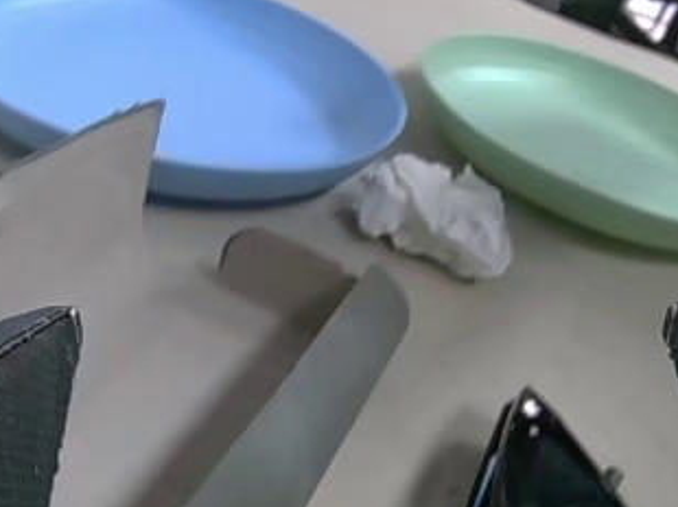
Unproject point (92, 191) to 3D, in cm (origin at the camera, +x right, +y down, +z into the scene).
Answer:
(-6.7, -1.7, 23.2)

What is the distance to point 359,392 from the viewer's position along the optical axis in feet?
0.71

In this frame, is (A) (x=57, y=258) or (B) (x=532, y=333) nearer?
(A) (x=57, y=258)

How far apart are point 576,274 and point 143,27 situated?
22.4 centimetres

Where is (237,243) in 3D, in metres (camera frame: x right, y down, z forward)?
(-0.031, -0.003, 0.258)

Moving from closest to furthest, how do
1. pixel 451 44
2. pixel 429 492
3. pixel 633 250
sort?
pixel 429 492 < pixel 633 250 < pixel 451 44

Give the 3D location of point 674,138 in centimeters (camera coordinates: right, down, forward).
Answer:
(18.4, -6.3, 48.1)

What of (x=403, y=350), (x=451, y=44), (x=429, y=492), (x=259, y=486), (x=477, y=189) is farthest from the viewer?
(x=451, y=44)

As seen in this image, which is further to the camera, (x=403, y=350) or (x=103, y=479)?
(x=403, y=350)

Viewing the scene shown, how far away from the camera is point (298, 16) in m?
0.42

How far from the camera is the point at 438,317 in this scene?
290mm

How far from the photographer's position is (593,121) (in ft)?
1.62

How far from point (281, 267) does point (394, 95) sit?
0.14 m

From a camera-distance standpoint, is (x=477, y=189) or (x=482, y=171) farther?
(x=482, y=171)

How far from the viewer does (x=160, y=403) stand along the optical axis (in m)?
0.22

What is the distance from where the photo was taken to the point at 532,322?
303 mm

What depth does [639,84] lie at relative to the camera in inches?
19.69

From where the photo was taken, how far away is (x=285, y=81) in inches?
15.65

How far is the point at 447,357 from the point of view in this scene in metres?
0.27

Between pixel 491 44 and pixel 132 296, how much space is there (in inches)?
12.39

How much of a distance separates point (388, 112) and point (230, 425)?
181mm

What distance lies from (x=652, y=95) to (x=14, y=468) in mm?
477

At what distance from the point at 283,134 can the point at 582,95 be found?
23.1 cm
